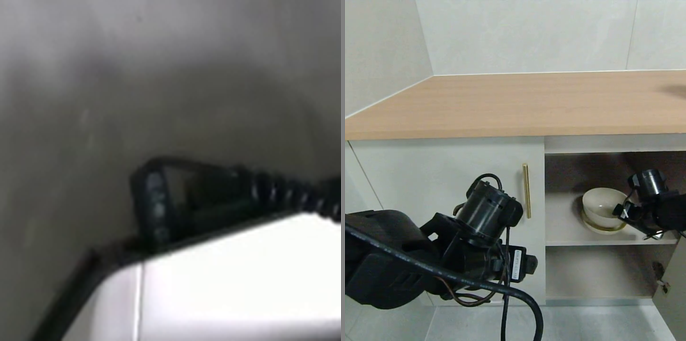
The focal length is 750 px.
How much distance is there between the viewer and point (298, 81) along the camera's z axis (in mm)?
682

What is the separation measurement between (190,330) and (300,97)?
0.949ft

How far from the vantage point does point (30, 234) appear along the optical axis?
67.8cm

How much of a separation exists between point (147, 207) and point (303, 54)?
26.4 centimetres

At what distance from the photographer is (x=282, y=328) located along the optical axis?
1.571ft

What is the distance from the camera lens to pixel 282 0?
66.4 centimetres

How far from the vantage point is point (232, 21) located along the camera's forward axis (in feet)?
2.172

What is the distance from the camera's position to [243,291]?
47.0cm

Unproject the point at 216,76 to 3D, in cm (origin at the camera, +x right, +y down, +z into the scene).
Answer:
(4.0, -8.5, 67.0)

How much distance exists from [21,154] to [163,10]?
7.06 inches

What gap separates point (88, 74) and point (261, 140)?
169 millimetres

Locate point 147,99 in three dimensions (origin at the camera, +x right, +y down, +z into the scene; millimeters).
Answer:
(-21, -64, 666)

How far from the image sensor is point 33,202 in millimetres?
672

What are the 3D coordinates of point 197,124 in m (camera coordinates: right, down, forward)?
(0.024, -0.042, 0.676)

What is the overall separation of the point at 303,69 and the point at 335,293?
0.865ft

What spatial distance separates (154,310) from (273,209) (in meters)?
0.095

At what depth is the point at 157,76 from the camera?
0.663 metres

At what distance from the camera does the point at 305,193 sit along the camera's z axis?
1.526ft
